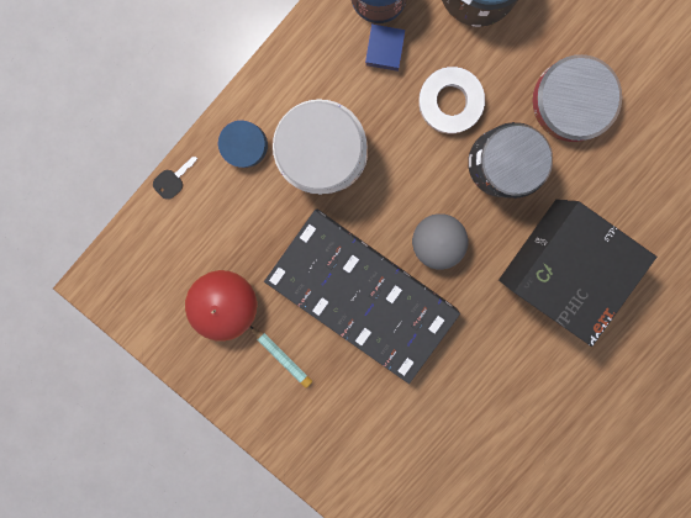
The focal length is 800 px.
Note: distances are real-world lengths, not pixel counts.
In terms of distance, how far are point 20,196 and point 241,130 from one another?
954 millimetres

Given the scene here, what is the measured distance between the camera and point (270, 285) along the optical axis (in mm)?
806

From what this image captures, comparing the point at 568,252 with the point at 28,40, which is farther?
the point at 28,40

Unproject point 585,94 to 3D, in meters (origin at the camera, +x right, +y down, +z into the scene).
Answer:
(0.239, -0.164, 0.778)

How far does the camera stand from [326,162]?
2.380 ft

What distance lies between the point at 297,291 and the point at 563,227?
0.269m

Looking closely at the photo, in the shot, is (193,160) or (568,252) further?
(193,160)

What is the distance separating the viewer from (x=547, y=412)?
845mm

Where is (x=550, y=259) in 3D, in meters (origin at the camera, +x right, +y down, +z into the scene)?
(0.191, 0.001, 0.731)

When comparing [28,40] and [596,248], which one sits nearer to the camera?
[596,248]

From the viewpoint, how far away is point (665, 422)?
841mm

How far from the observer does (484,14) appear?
2.451 feet

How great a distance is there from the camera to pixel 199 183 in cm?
83.7

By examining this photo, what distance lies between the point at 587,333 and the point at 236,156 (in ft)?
1.269

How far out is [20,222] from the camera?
1.602 metres

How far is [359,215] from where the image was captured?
0.834 meters

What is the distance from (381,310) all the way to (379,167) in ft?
0.491
